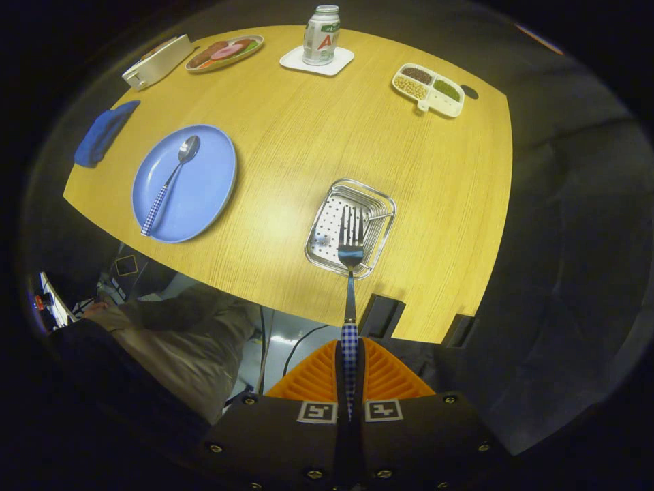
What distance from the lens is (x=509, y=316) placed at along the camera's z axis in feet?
0.969

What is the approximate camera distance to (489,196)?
339 millimetres

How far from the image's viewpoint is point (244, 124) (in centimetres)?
30.5

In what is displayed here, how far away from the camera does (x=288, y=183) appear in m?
0.315

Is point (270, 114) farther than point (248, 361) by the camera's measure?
No

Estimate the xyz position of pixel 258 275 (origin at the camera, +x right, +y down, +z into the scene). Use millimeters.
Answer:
(-102, 49, 317)

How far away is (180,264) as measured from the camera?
0.306 metres

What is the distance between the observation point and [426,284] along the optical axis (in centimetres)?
33.8

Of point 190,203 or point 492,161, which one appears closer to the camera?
point 190,203

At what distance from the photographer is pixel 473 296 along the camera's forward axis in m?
0.346

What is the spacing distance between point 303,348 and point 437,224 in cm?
102.2

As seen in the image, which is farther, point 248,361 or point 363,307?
point 248,361

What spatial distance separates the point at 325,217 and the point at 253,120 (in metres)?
0.233

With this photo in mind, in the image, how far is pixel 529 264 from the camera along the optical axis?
0.299 meters

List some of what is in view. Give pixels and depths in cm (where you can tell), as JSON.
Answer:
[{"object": "blue plate", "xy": [210, 170], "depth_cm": 29.6}, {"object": "spoon", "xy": [172, 179], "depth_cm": 29.0}, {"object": "desk", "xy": [319, 136], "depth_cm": 31.4}, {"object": "fork", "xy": [351, 273]}, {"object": "wire cutlery holder", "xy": [381, 204]}]

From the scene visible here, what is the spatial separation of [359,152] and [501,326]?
1.453ft

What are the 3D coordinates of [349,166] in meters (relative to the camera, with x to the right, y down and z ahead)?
(0.032, -0.137, 0.319)

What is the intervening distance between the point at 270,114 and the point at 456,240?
15.85 inches
